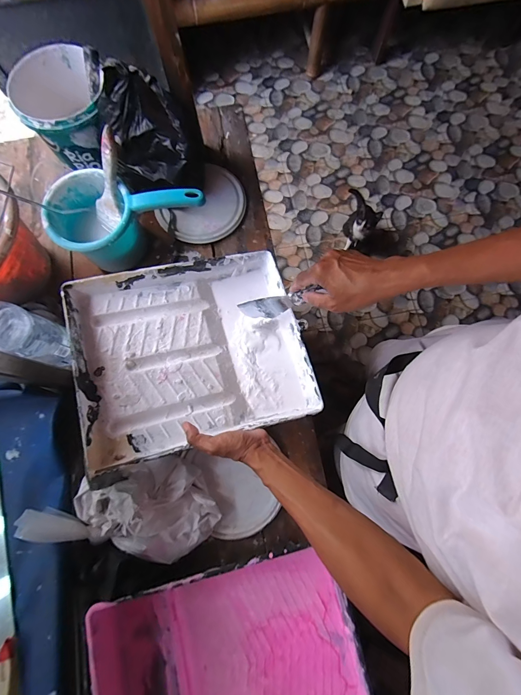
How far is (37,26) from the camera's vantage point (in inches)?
49.74

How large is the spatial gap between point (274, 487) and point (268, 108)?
1.939m

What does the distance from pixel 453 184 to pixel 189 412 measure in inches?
68.83

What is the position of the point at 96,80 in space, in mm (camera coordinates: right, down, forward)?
(-286, -466, 553)

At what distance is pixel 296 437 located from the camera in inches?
21.86

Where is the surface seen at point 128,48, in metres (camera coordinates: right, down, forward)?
(-0.583, -1.322, 1.401)

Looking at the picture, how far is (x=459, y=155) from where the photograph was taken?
5.224ft

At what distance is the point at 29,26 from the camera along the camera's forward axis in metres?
1.258

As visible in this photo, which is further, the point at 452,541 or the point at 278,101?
the point at 278,101

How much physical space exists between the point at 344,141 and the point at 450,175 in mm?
553

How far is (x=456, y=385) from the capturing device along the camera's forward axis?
0.921 feet

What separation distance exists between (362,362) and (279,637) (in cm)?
103.8

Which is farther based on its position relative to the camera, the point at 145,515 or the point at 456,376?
the point at 145,515

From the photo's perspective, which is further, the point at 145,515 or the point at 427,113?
the point at 427,113

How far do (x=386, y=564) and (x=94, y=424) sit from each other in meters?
0.392

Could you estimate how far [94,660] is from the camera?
42.3 centimetres

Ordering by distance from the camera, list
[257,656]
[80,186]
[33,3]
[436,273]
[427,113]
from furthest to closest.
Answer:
1. [427,113]
2. [33,3]
3. [80,186]
4. [257,656]
5. [436,273]

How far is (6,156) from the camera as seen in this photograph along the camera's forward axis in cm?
70.8

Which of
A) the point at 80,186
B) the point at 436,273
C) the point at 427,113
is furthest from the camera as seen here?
the point at 427,113

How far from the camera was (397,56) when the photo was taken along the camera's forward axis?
5.730 ft

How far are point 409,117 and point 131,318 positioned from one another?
6.279 ft

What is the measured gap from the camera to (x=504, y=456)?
0.230 meters

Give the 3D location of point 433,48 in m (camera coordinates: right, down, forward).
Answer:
(0.955, -1.652, 1.750)
